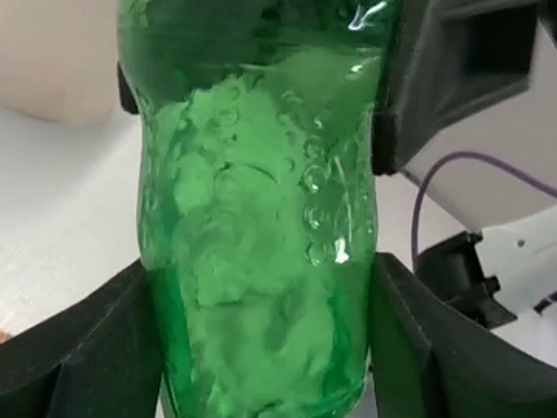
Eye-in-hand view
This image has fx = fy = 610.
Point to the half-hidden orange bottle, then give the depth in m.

half-hidden orange bottle not found

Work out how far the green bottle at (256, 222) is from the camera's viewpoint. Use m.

0.115 m

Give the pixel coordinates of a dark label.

not visible

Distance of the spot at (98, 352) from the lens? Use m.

0.087 m

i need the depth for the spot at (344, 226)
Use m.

0.122 m

